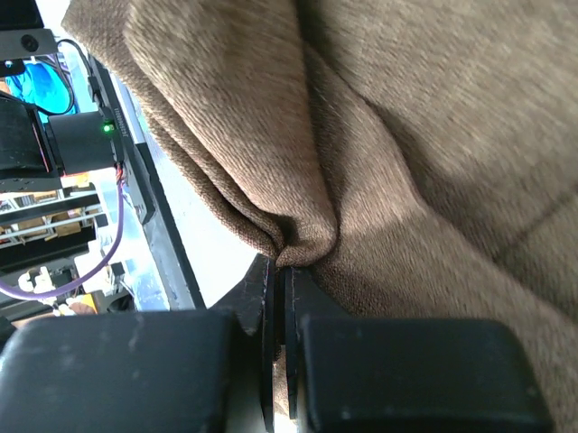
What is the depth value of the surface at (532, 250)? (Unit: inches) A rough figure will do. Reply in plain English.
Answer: From the viewpoint of this photo, the surface at (532, 250) is 3 inches away.
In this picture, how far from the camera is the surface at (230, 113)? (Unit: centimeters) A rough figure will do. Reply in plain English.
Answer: Looking through the camera, the surface at (230, 113) is about 10 centimeters away.
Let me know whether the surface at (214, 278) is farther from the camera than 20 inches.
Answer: no
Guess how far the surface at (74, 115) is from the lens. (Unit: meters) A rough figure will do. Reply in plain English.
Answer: Seen from the camera, the surface at (74, 115) lies at a depth of 0.37 meters.
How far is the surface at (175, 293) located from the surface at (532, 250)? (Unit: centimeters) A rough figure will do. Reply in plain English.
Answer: The actual distance between the surface at (175, 293) and the surface at (532, 250) is close to 38 centimeters.
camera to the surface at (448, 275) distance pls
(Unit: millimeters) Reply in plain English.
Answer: From the viewpoint of this photo, the surface at (448, 275) is 90 millimeters away.
